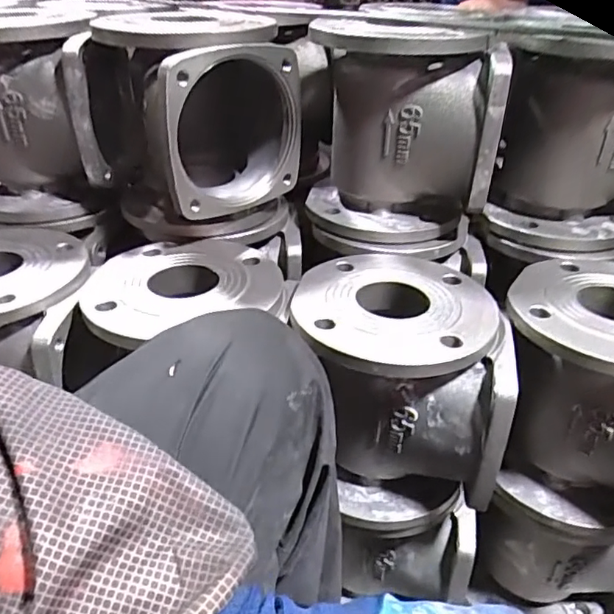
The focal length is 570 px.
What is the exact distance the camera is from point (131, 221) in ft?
2.018

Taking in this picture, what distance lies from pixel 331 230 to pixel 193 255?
144mm

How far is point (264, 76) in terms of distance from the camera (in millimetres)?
522

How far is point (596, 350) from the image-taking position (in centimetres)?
43.4

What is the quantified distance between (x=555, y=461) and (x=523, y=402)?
0.201 feet

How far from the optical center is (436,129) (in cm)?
53.3

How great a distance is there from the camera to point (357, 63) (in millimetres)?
511

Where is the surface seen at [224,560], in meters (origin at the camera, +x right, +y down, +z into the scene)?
(-0.033, 0.103, 0.231)

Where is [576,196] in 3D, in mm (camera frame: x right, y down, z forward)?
(272, -112, 574)

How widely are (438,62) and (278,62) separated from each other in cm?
14.9

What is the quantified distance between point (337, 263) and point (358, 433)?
163 mm

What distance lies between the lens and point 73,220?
0.625m

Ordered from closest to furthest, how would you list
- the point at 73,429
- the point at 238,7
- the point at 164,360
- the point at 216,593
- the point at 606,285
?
1. the point at 216,593
2. the point at 73,429
3. the point at 164,360
4. the point at 606,285
5. the point at 238,7

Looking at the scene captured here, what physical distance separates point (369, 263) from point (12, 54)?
40.8cm

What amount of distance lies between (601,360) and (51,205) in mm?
565

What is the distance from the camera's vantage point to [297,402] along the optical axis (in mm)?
320

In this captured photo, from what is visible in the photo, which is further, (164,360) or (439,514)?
(439,514)

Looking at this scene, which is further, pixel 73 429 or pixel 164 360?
pixel 164 360

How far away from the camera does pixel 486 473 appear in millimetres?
460

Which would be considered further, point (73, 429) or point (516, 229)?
point (516, 229)

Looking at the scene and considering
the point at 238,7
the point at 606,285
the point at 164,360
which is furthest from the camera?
the point at 238,7

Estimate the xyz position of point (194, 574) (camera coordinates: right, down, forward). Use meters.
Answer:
(-0.046, 0.109, 0.231)

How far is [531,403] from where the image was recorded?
0.526 meters
